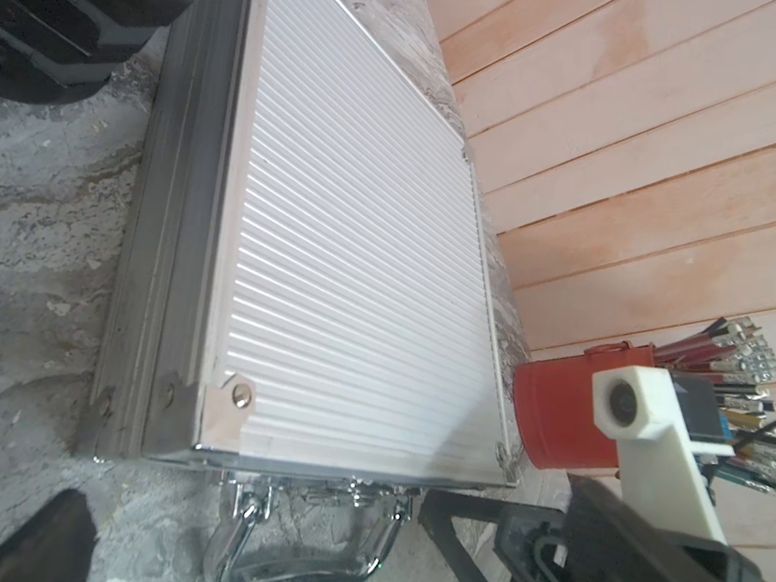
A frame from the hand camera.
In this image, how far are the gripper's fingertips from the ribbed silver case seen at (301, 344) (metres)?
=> 0.066 m
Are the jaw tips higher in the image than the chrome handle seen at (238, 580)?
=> yes
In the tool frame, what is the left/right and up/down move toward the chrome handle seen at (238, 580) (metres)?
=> left by 0.034 m; down by 0.105 m
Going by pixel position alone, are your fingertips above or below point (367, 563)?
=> above
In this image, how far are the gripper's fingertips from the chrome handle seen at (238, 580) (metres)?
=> 0.120 m
